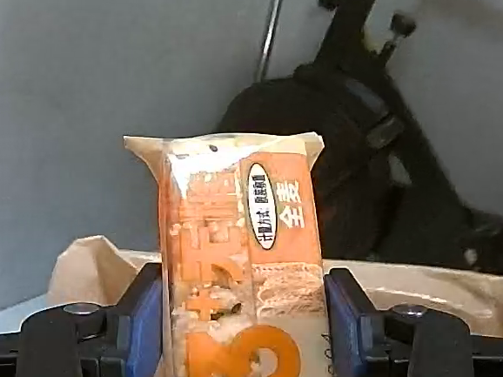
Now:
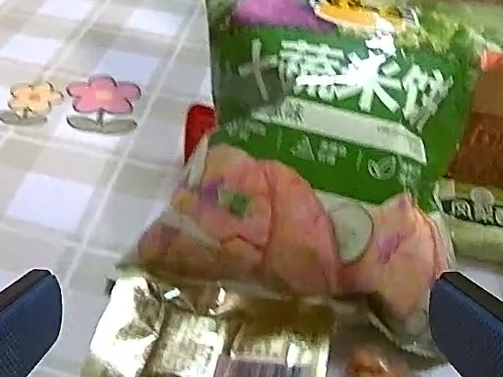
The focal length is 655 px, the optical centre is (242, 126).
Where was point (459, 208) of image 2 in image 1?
out of view
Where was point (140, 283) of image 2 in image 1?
out of view
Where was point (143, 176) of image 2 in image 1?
out of view
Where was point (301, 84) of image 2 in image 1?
out of view
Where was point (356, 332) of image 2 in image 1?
out of view
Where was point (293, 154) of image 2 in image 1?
out of view
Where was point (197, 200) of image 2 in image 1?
out of view
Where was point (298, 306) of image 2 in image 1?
out of view
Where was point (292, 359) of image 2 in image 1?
out of view
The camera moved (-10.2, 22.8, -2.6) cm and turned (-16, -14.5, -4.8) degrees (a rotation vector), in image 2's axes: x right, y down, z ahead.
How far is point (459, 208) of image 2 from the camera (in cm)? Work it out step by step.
Same point in image 1: out of view, so can't triangulate
Depth by eye: about 29.7 cm
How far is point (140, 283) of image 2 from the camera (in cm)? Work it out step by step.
Same point in image 1: out of view, so can't triangulate
Depth by eye: about 25.8 cm
